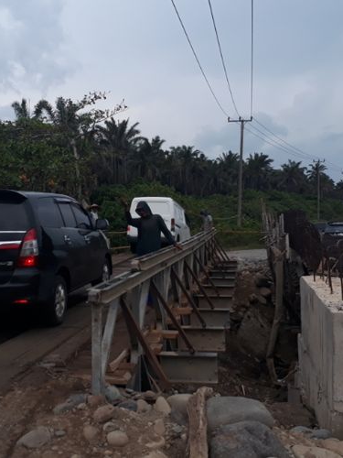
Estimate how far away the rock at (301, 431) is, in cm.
473.4
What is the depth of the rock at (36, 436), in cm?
410.9
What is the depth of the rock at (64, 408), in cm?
459.4
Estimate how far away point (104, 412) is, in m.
4.34
